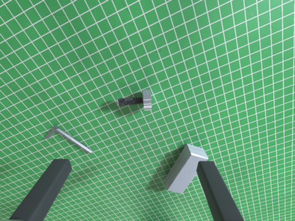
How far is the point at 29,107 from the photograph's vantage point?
0.180 meters

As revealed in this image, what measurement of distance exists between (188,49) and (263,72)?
0.094 m

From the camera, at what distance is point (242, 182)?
25.5cm

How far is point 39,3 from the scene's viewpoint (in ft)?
0.445

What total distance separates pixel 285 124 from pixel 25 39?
0.331m

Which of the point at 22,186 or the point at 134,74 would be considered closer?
the point at 134,74

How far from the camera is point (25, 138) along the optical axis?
0.200m

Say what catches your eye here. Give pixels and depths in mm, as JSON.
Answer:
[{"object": "hex key", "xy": [68, 137], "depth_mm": 196}, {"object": "bolt", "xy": [138, 100], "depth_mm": 164}, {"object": "block", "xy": [185, 168], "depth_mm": 204}]

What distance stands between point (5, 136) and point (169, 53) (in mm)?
239

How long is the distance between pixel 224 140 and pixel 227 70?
0.102 meters

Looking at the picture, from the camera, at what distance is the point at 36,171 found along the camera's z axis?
22.8cm

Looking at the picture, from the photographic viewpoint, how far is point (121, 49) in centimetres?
15.5

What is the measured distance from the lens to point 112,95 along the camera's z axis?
17.7 centimetres

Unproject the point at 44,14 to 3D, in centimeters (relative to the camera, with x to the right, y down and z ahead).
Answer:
(-9.7, -9.2, 13.9)

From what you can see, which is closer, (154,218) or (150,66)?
(150,66)

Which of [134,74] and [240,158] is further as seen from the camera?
[240,158]

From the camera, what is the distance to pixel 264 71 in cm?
17.0

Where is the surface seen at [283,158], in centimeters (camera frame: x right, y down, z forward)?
(21.5, 7.6, 23.2)
